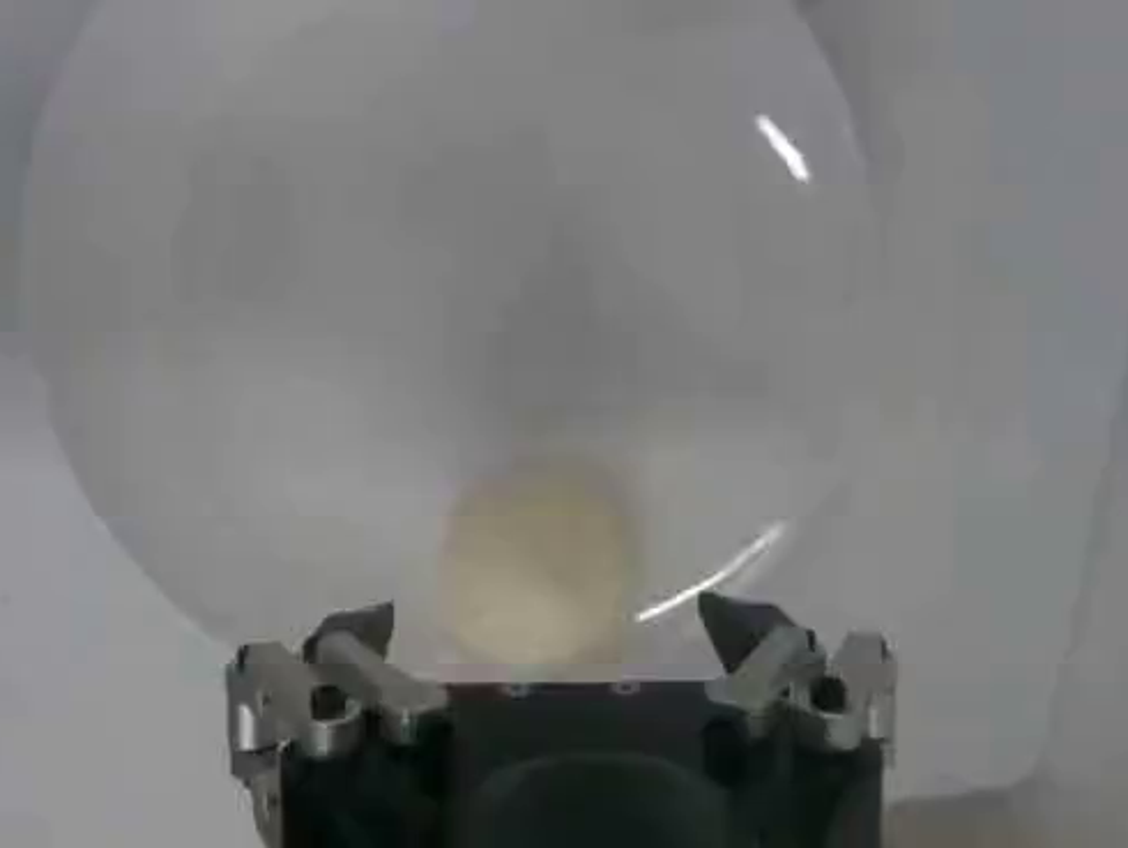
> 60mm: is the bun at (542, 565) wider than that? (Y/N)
Y.
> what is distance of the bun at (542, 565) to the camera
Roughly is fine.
318mm.
